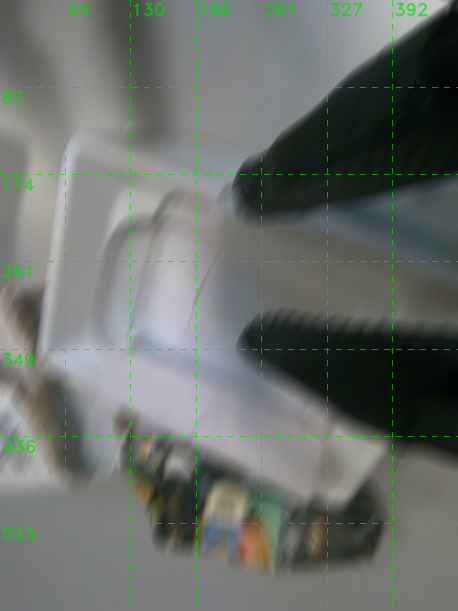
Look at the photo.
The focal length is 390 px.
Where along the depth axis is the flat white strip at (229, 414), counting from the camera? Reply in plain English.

Close to 15.4 centimetres.

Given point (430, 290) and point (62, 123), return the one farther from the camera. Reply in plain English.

My answer is point (62, 123).

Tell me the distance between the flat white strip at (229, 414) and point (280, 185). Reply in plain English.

Around 10.3 centimetres.

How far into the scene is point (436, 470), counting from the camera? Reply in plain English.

Depth: 17.2 centimetres.

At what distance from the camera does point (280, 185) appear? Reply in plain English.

Its depth is about 7.7 centimetres.

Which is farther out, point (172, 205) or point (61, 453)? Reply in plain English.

Point (61, 453) is deeper.

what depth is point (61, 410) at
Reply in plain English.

Point (61, 410) sits about 19.9 centimetres away.

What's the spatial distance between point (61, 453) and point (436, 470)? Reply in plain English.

Roughly 17.9 centimetres in a straight line.

